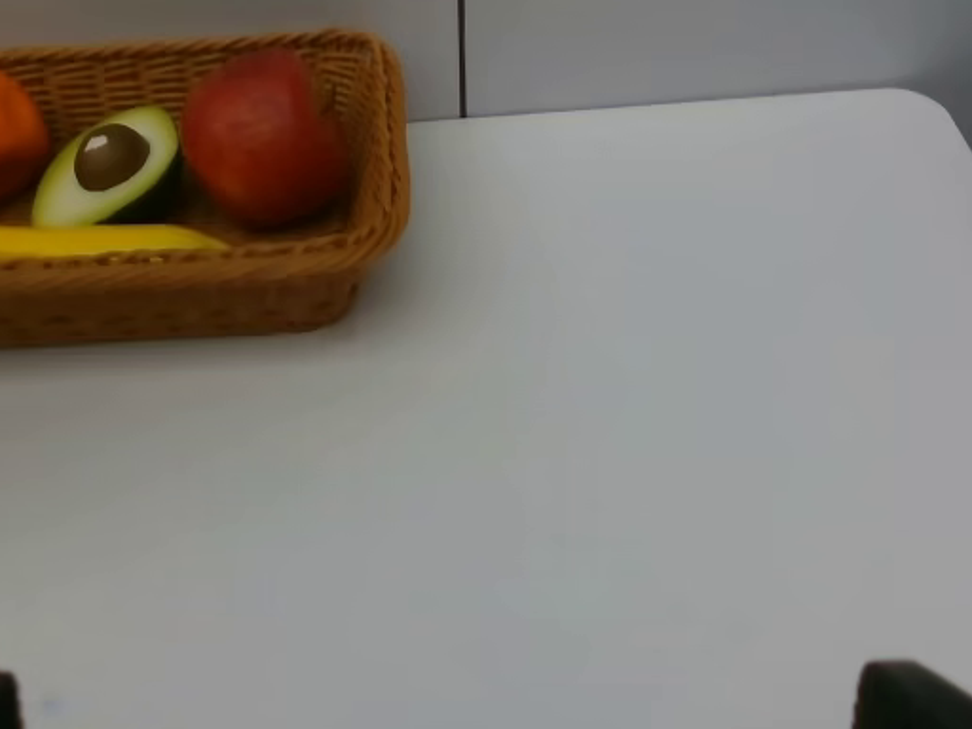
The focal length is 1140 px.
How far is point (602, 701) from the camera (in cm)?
40.3
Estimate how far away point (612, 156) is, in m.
0.634
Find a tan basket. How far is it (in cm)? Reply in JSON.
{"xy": [287, 280], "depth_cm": 48.6}
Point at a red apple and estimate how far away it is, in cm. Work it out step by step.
Pixel: (262, 143)
Endpoints: (220, 66), (305, 214)
Apparent size = √((305 − 220)² + (214 − 66)²) = 171 px
Real size ≈ 8.0 cm
Depth = focal length × real size / apparent size = 1140 × 8.0 / 171 = 53.3 cm
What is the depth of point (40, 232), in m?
0.534
